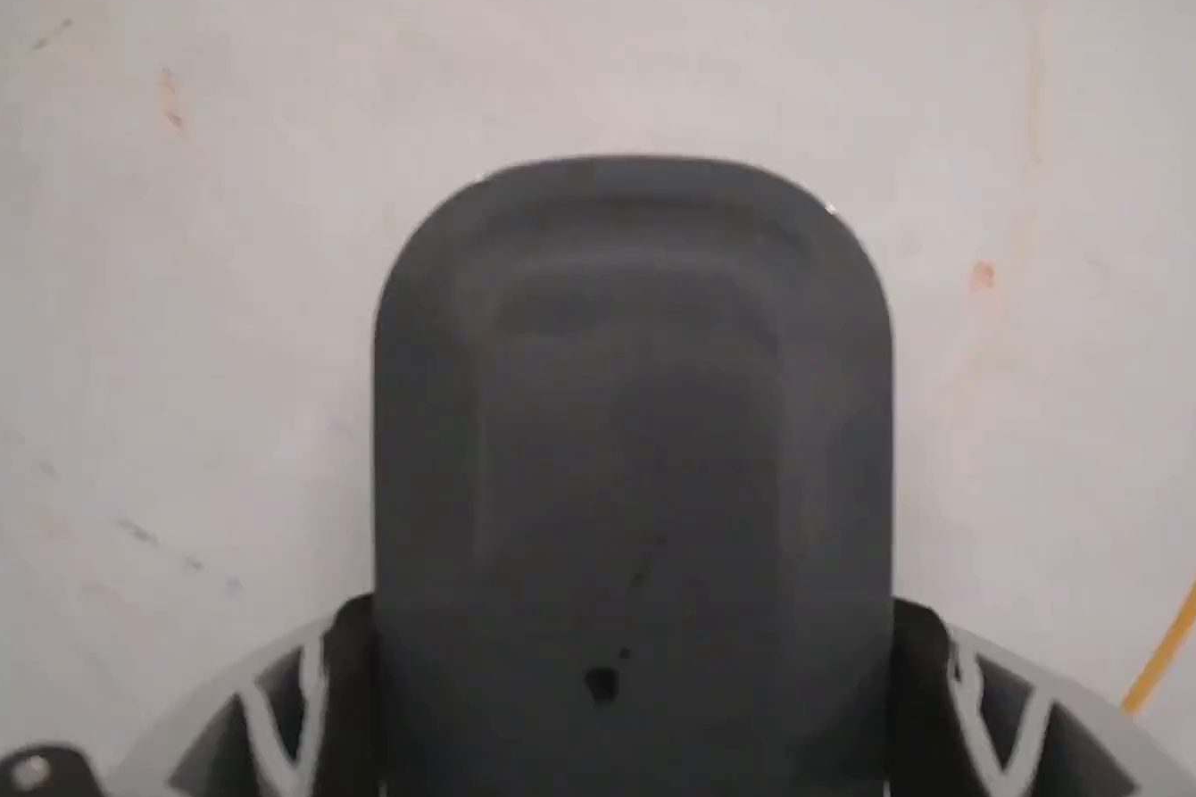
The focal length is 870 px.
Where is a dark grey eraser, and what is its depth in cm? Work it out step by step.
Position in the image: (632, 627)
Endpoints: (379, 652), (888, 652)
Size in the image = 888 - 379 = 509 px
Physical size ~ 5.8 cm
Depth = focal length * physical size / size in the image = 870 * 5.8 / 509 = 9.9 cm
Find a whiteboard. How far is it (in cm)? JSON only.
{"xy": [20, 321], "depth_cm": 11.9}
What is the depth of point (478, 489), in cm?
9.3
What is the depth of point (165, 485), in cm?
12.0
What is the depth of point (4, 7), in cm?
11.6
